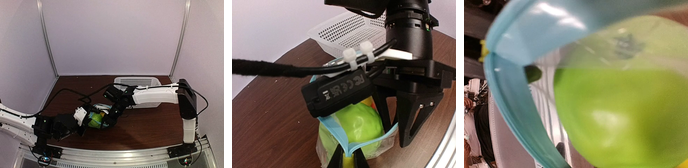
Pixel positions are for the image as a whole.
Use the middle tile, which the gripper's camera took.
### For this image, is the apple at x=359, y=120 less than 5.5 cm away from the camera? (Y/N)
N

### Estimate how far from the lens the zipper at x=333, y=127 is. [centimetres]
~9.4 cm

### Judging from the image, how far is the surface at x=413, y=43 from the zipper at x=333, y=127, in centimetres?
~10.3 cm

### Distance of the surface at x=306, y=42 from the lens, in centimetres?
~56.2 cm

